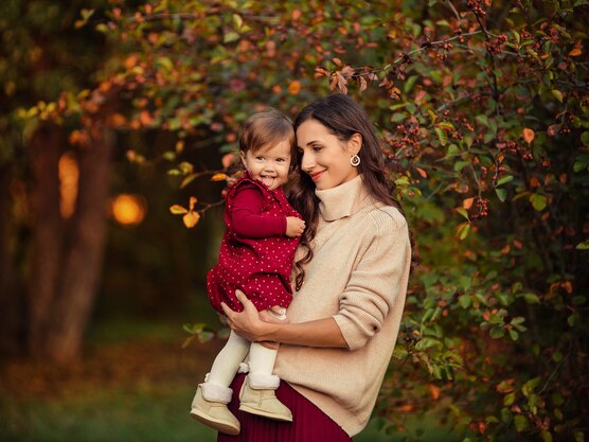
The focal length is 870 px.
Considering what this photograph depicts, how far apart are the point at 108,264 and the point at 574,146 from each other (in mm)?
14152

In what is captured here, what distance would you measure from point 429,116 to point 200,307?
1392cm

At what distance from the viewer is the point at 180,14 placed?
407cm

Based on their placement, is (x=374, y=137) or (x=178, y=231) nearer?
(x=374, y=137)

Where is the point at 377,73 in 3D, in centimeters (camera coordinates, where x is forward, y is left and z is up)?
(357, -34, 60)

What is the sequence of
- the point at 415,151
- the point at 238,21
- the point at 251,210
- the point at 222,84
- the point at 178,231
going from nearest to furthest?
the point at 251,210 → the point at 415,151 → the point at 238,21 → the point at 222,84 → the point at 178,231

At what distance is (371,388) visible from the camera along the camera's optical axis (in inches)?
103

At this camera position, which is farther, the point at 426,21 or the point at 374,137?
the point at 426,21

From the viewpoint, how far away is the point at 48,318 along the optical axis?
1054 cm

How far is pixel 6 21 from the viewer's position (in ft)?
25.2

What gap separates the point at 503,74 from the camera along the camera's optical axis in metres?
3.36

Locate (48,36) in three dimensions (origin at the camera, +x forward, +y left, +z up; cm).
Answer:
(893, 254, 190)

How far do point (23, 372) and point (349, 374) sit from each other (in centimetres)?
804

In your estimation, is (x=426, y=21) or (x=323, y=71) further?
(x=426, y=21)

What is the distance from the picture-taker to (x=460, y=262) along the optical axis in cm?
397

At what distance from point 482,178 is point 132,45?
11.5ft

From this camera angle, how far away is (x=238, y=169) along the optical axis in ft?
10.1

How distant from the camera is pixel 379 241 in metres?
2.50

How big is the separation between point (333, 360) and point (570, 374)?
159cm

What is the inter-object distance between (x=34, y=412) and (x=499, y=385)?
19.3 feet

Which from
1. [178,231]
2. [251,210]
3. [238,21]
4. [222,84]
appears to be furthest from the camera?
[178,231]

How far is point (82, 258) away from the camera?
10507 mm

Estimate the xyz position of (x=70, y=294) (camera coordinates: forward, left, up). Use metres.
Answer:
(10.51, 2.72, -0.89)
